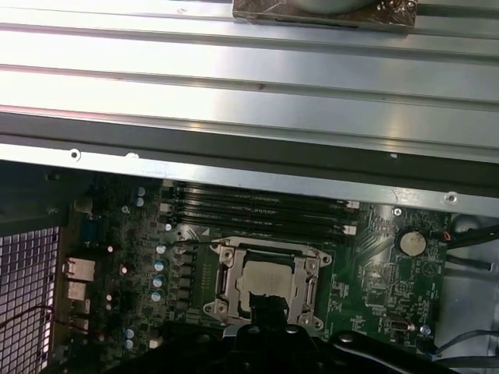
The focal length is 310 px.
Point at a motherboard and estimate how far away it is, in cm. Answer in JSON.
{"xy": [168, 260], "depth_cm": 27.1}
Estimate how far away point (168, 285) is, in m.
0.272
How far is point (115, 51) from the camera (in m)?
0.291
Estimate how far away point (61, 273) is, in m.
0.247
